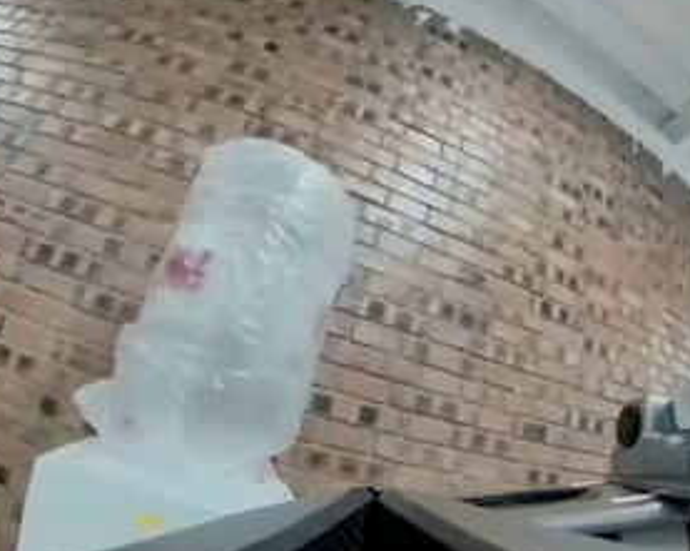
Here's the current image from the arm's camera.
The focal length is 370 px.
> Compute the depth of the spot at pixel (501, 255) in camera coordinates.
100.3 cm
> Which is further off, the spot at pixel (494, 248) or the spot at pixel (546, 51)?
the spot at pixel (546, 51)
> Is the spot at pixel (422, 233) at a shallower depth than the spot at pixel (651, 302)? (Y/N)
Y
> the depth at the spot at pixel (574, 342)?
98.7 cm
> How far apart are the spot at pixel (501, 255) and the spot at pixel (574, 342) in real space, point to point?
34.8 cm
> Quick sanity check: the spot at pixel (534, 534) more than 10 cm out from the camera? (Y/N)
N
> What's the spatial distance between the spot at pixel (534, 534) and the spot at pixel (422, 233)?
91.9 cm
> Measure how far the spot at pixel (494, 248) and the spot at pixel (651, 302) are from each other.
74.5 cm
